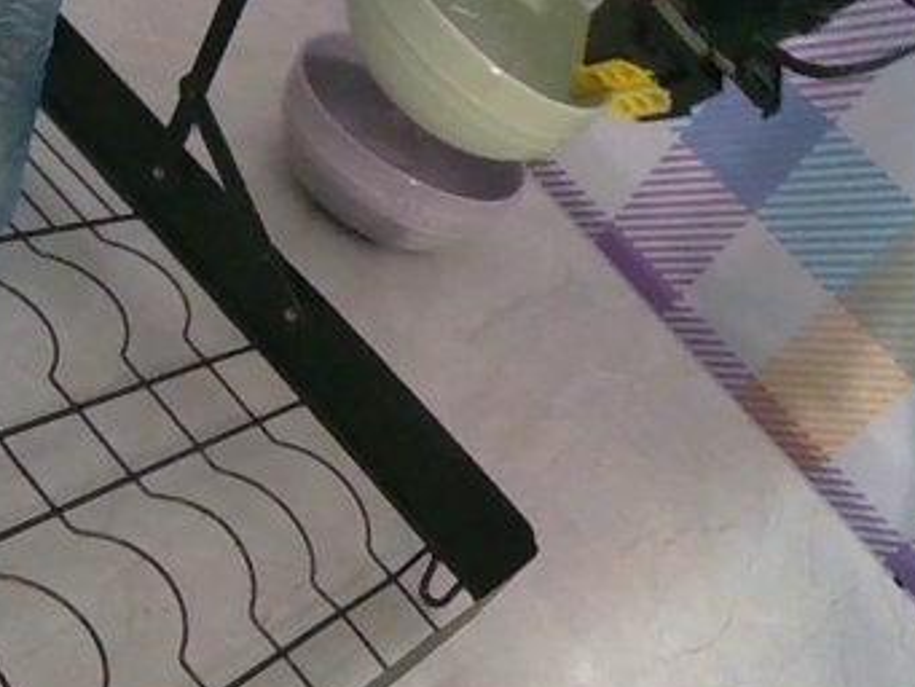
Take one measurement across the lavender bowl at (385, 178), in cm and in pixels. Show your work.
Physical size ≈ 13.3 cm
Edges: (287, 86), (478, 229)
Apparent size = √((478 − 287)² + (229 − 86)²) = 239 px
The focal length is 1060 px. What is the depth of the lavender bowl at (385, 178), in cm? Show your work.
Distance = focal length × physical size ÷ apparent size = 1060 × 13.3 ÷ 239 = 59.0 cm
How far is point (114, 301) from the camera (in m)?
0.464
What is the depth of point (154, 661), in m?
0.375
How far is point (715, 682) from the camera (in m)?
0.554
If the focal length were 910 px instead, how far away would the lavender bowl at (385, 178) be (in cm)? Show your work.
Distance = focal length × physical size ÷ apparent size = 910 × 13.3 ÷ 239 = 50.6 cm
